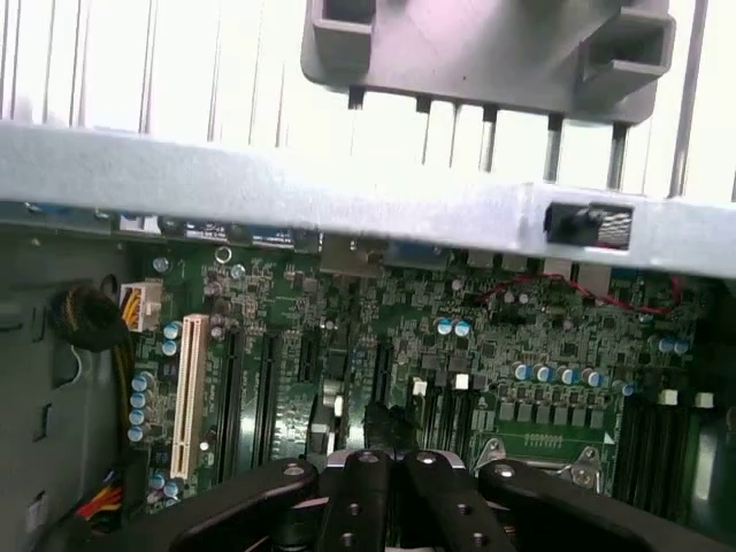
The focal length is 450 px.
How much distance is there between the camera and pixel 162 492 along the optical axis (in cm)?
24.4

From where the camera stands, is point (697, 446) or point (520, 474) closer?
point (520, 474)

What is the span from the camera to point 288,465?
10.4cm

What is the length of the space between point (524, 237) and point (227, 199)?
0.07m

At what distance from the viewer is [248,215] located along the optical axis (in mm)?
97

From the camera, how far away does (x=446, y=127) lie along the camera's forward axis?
0.882 feet

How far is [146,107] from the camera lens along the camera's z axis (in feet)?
0.86

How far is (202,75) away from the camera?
0.26 meters

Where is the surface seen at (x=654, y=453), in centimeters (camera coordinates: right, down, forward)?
(16.5, 9.9, 25.6)

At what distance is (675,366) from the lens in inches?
10.11

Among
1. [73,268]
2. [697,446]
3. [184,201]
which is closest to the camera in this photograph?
[184,201]

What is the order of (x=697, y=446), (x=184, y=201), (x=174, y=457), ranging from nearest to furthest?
(x=184, y=201)
(x=174, y=457)
(x=697, y=446)

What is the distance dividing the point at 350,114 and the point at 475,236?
0.634ft

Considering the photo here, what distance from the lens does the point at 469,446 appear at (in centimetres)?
25.5

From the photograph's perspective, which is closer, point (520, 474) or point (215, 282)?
point (520, 474)

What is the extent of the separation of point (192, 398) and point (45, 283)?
92 mm

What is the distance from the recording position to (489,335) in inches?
9.97

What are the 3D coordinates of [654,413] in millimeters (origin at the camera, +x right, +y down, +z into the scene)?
(162, 75, 253)

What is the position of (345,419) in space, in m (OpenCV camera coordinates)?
(-0.012, 0.075, 0.248)

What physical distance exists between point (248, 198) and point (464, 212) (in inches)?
1.83

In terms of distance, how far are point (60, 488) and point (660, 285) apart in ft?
1.06

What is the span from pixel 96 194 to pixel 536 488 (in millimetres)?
112
